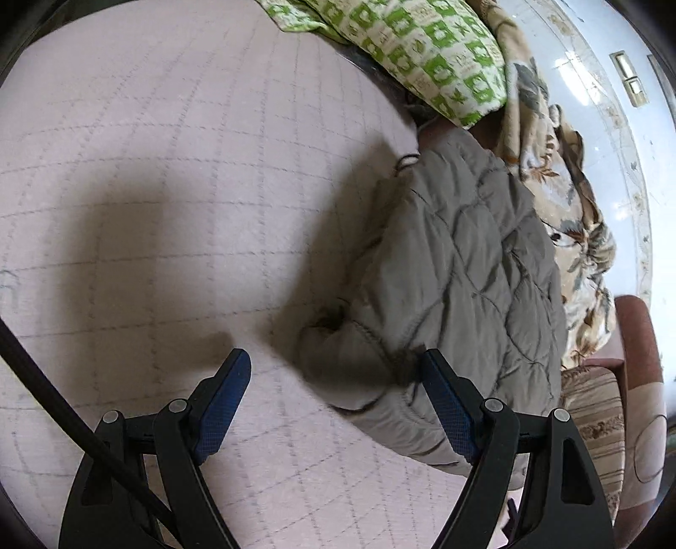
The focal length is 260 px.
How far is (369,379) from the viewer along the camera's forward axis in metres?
0.12

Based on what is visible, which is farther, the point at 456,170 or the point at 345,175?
the point at 345,175

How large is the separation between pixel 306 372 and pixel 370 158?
0.810 ft

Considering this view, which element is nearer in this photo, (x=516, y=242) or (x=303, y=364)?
(x=303, y=364)

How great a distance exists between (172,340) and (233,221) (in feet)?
0.27

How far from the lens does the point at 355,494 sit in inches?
5.68

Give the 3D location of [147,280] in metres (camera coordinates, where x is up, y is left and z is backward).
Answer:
(0.001, 0.101, -0.111)

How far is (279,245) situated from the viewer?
17.1 centimetres

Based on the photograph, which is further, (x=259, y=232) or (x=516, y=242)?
(x=516, y=242)

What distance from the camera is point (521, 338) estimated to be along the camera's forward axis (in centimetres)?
17.7

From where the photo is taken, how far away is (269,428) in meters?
0.13

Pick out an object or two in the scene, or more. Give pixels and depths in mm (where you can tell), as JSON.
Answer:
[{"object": "green-and-white patterned pillow", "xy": [427, 47]}, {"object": "pink quilted bed cover", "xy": [178, 178], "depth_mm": 135}, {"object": "grey-brown quilted jacket", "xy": [461, 262], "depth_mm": 157}, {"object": "striped cushion", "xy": [600, 414]}]

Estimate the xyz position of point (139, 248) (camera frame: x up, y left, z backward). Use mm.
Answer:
(19, 108, -112)

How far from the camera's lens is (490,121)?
0.33m

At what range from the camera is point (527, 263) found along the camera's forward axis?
218 mm

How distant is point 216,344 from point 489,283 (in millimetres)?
188

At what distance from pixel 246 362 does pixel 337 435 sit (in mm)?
89

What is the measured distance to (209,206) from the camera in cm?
14.6
